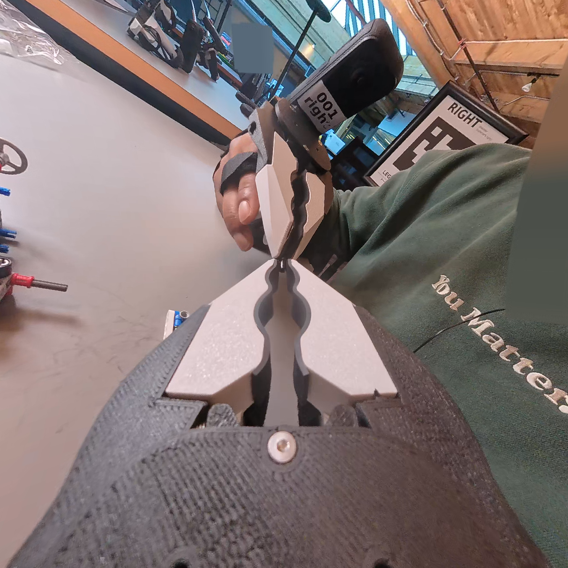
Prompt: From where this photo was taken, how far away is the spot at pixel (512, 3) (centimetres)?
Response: 289.6

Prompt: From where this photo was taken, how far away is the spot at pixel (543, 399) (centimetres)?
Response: 16.5

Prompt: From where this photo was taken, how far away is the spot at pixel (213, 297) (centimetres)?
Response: 23.8

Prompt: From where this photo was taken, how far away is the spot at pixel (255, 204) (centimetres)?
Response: 17.3

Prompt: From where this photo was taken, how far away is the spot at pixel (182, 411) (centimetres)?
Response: 6.0

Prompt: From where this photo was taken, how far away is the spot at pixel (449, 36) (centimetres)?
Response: 384.2

